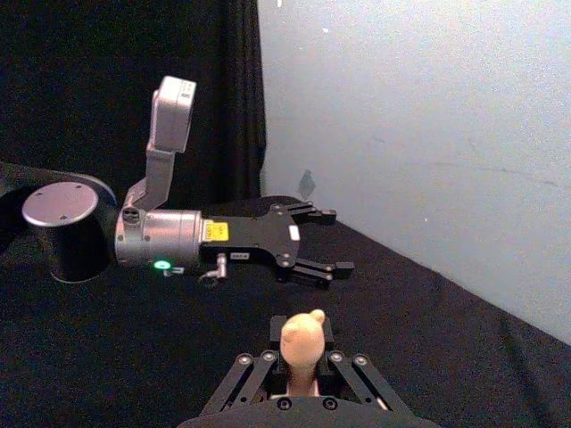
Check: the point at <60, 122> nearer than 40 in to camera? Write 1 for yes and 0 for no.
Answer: 1
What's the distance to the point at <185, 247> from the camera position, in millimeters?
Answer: approx. 329 mm
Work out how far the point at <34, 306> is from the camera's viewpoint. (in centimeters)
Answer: approx. 44.4 cm
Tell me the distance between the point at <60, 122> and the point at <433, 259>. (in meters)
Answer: approx. 0.812 m
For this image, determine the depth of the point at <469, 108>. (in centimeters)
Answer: approx. 46.2 cm
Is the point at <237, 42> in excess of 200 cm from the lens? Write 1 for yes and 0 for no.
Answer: 0
